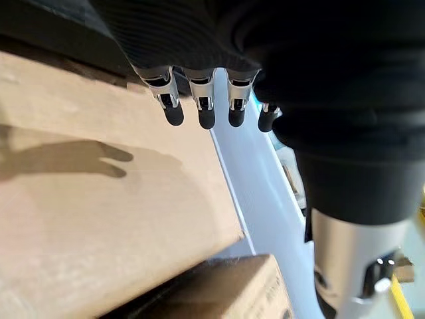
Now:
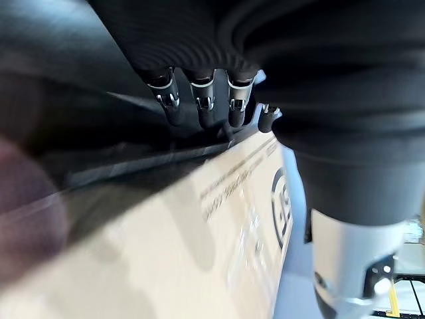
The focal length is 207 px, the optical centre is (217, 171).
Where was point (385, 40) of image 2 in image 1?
on the gripper
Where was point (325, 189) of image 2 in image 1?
on the gripper
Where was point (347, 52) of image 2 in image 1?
on the gripper
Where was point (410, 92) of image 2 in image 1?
on the gripper
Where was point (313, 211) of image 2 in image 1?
on the gripper
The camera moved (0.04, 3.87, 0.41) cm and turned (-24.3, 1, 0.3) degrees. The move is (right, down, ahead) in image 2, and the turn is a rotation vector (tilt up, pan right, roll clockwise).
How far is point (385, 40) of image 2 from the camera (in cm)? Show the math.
Same point in image 1: it moves with the camera, so can't triangulate
Depth ≈ 4.2 cm
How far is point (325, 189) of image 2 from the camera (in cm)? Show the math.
Same point in image 1: it moves with the camera, so can't triangulate
Depth ≈ 7.0 cm
